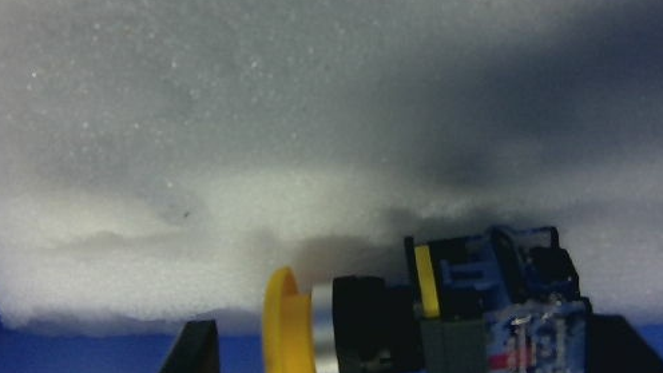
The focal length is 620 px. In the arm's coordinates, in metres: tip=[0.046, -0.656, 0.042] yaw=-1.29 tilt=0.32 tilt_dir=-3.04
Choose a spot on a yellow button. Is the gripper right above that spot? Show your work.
Yellow button: at (429, 342)
Where the gripper would land: (399, 334)
Error right in the picture ≈ 0.006 m
Error up in the picture ≈ 0.008 m
Picture right, in the arm's axes = (cos(yaw), sin(yaw)) = (cos(-1.29), sin(-1.29)) = (0.277, -0.961)
Picture up, in the arm's axes = (-sin(yaw), cos(yaw)) = (0.961, 0.277)
Move = error right · picture right + error up · picture up = 0.006 · (0.277, -0.961) + 0.008 · (0.961, 0.277) = (0.009, -0.004) m
Target = tip + move = (0.046, -0.656) + (0.009, -0.004) = (0.055, -0.660) m
Distance to move = √(0.009² + (-0.004)²) = 0.010 m
Lined up (within 0.02 m)? 0.010 < 0.02, so yes
